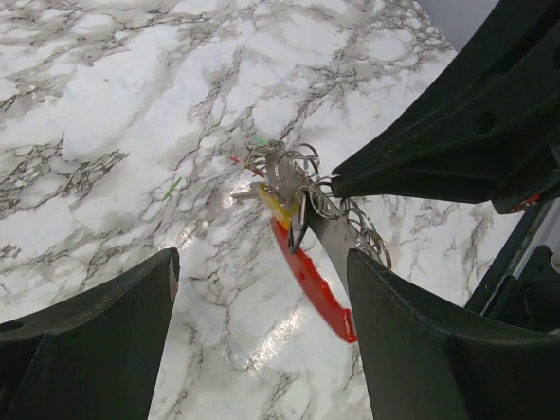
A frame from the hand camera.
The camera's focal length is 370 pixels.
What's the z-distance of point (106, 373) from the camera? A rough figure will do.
~9 cm.
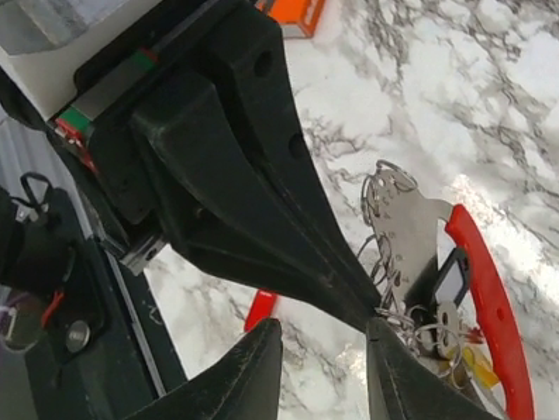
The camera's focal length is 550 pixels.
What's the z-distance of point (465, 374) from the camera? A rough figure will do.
~22 cm.
